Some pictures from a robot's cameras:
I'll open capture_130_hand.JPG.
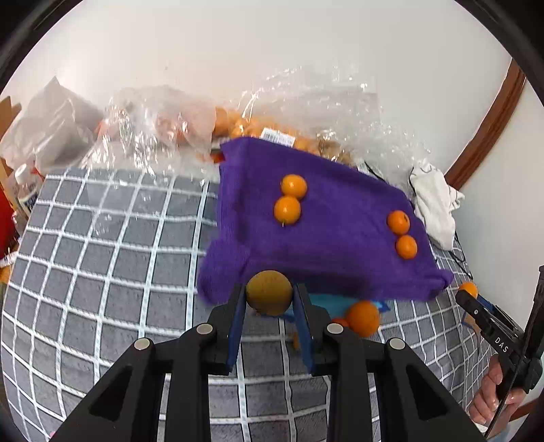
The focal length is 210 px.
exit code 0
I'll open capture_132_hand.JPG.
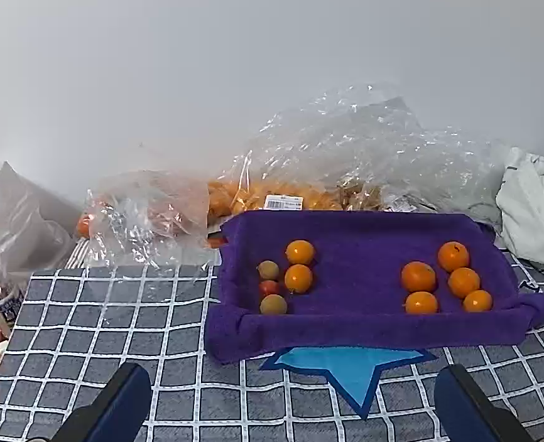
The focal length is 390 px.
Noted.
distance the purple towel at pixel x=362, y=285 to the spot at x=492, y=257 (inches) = 7.0
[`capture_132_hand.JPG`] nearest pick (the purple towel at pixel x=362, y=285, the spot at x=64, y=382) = spot at x=64, y=382
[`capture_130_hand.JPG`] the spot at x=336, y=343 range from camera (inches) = 2.7
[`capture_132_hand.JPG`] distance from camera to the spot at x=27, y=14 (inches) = 19.8
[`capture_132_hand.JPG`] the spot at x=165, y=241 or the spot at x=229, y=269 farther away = spot at x=165, y=241
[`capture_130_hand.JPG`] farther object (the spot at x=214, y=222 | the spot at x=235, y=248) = spot at x=214, y=222
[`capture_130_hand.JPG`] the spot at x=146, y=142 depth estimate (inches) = 8.7
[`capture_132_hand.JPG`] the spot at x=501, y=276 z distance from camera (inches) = 16.2
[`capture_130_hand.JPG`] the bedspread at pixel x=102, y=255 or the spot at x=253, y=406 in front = spot at x=253, y=406
